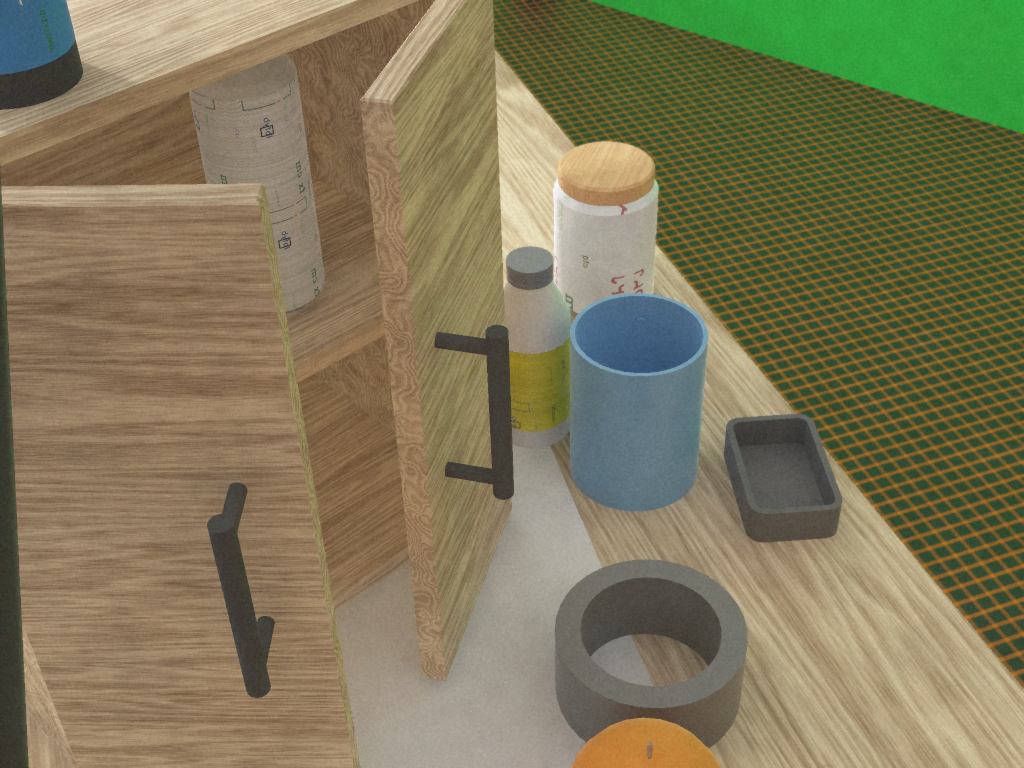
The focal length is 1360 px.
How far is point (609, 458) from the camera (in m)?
0.85
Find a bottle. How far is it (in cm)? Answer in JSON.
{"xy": [537, 349], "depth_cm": 86.7}
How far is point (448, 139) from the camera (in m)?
0.62
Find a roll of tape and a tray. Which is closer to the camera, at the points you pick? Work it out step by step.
Roll of tape: at (658, 612), depth ≈ 77.9 cm
Tray: at (781, 478), depth ≈ 88.8 cm
Compare the depths: 77.9 < 88.8
Answer: roll of tape
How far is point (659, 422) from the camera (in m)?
0.83
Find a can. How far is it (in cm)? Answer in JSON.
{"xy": [271, 153], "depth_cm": 66.5}
